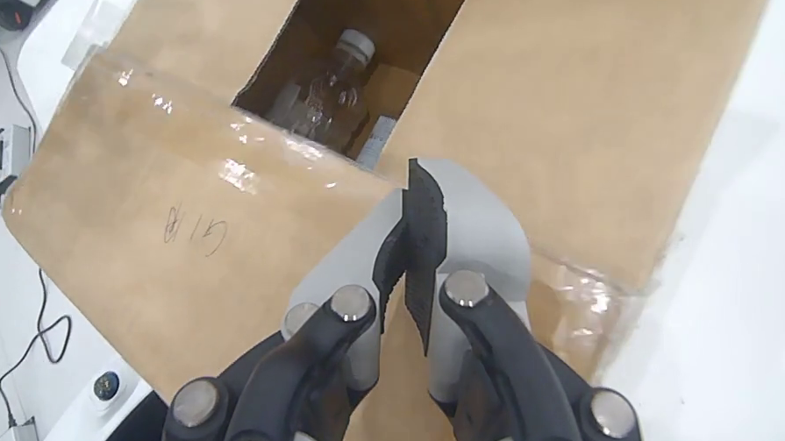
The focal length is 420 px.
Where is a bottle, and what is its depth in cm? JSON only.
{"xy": [321, 106], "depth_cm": 30.8}
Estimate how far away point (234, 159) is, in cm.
18.3
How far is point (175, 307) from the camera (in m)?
0.17
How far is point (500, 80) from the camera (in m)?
0.17
